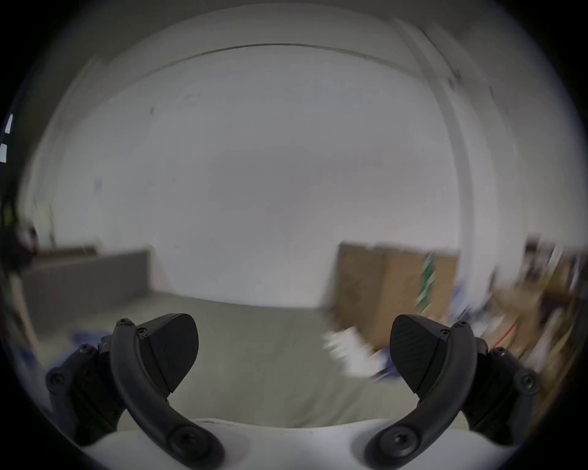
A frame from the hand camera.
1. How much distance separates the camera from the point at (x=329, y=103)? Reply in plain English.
Depth: 1.20 metres.
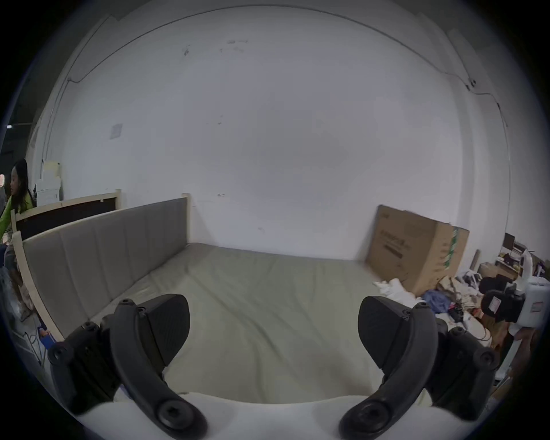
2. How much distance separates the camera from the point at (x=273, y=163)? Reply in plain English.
Depth: 1.11 metres.
